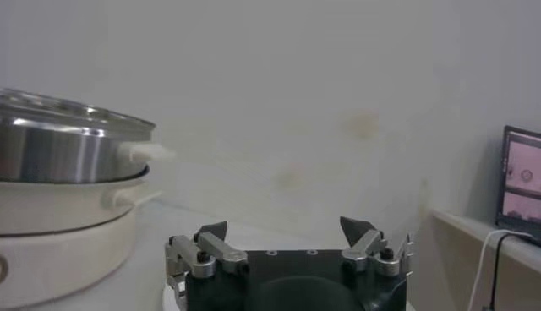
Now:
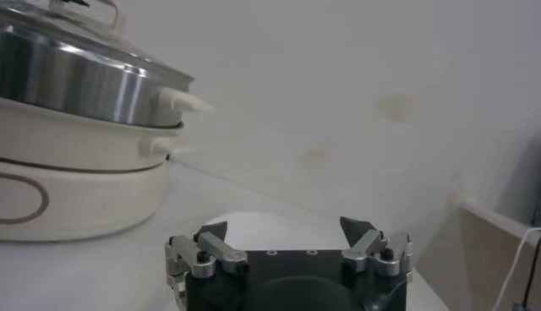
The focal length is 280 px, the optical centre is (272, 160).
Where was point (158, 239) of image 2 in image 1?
[131, 287]
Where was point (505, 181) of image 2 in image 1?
[469, 186]
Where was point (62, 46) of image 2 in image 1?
[16, 121]
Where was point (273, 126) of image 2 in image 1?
[245, 155]
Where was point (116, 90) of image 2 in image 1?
[74, 154]
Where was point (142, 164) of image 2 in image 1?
[107, 217]
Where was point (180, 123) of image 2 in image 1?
[146, 169]
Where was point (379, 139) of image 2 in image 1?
[347, 158]
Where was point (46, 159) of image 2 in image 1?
[6, 228]
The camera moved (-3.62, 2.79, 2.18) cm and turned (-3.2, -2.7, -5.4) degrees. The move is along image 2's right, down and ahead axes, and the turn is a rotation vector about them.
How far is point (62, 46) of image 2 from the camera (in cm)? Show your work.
In image 1: (16, 121)
Lens distortion: small
Corrected for the turn = (16, 121) rotated by (3.2, 2.7, 5.4) degrees = (42, 84)
Shift in y = 84 - 46 = 38 px
Pixels from centre = 84 - 160 = -76 px
Depth = (focal length * move down - pixels from centre * move ahead) / shift = (280 * 2.79 - (-76) * 2.18) / 38 = (781.2 - (-165.68)) / 38 = 946.88 / 38 = 24.9 cm
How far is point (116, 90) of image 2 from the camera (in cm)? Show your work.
In image 1: (74, 154)
Lens distortion: small
Corrected for the turn = (74, 154) rotated by (3.2, 2.7, 5.4) degrees = (94, 121)
Shift in y = 121 - 90 = 31 px
Pixels from centre = 121 - 160 = -39 px
Depth = (focal length * move down - pixels from centre * move ahead) / shift = (280 * 2.79 - (-39) * 2.18) / 31 = (781.2 - (-85.02)) / 31 = 866.22 / 31 = 27.9 cm
